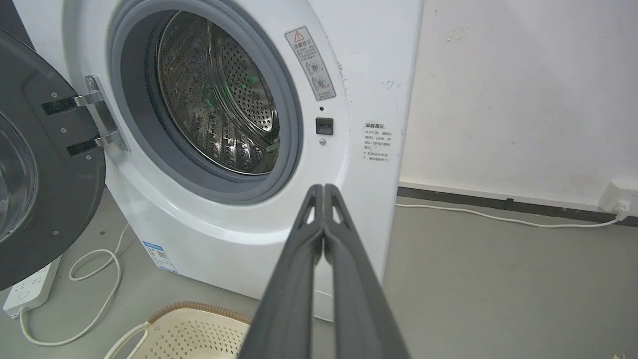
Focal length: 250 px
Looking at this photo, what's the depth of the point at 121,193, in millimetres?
528 mm, roughly.
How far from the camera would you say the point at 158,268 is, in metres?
Its depth is about 0.720 m.
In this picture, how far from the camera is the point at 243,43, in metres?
Somewhere near 0.283 m.
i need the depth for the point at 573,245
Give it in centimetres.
Approximately 68.3 cm.
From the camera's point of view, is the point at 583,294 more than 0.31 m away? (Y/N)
Y
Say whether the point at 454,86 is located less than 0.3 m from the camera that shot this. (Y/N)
N
